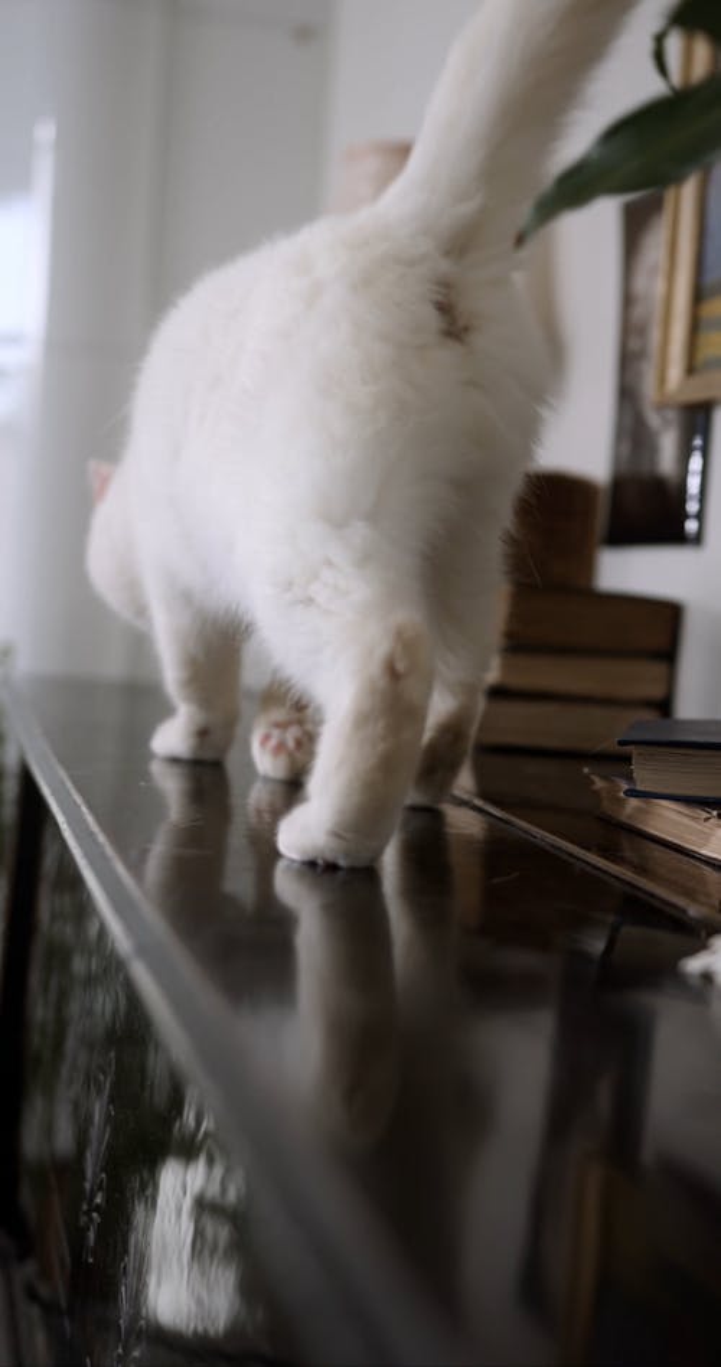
- Any idea how wide the stack of book at 578,668 is? A rough figure will do. Spell it out.
- twenty-one centimetres
- Estimate the camera's range to the stack of book at 578,668. A rough figure will do. Spell it out.
- one hundred ninety-one centimetres
- What is the distance between the stack of book at 578,668 and the book with dark cover at 589,622, measured point to point? A rough figure will do. Spell it out.
- four centimetres
- At what distance from the camera does the framed artwork at 640,418 appear? A rough figure will do. Spell it out.
- two hundred seven centimetres
